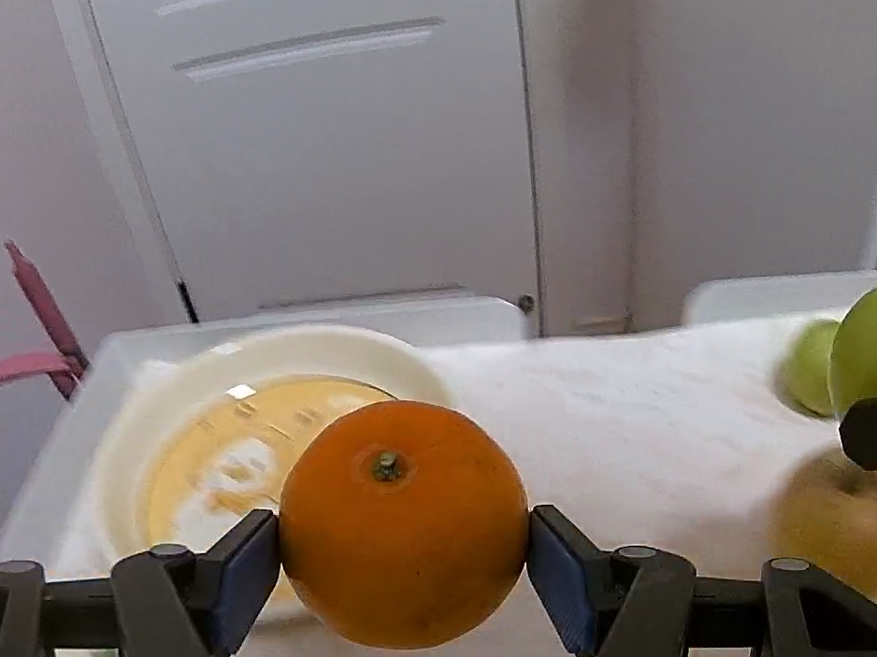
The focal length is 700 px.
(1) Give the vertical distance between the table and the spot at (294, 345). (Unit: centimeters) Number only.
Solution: 2.1
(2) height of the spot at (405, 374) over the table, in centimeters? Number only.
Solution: 1.7
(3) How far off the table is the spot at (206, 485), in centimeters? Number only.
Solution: 0.0
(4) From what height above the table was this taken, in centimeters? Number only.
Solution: 28.0
